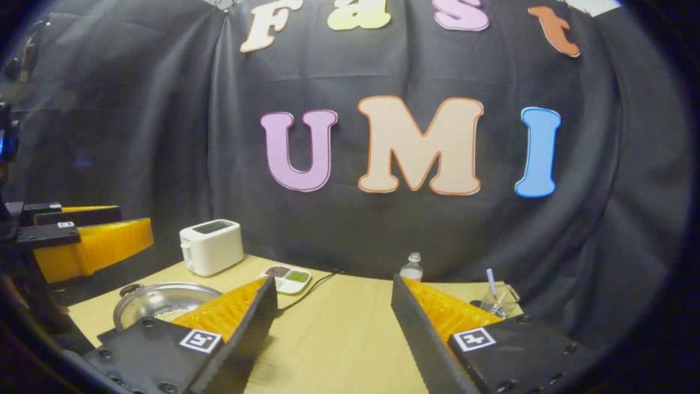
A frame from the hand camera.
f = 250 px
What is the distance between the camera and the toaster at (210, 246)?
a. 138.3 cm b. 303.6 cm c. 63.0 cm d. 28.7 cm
c. 63.0 cm
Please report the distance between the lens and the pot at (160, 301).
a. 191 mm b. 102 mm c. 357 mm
c. 357 mm
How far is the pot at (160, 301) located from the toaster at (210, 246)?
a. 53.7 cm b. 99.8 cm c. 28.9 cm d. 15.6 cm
c. 28.9 cm
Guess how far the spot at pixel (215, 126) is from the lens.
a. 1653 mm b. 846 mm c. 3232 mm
b. 846 mm
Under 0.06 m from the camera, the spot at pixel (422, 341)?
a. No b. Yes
a. No
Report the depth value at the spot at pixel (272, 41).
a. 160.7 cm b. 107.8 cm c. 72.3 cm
c. 72.3 cm
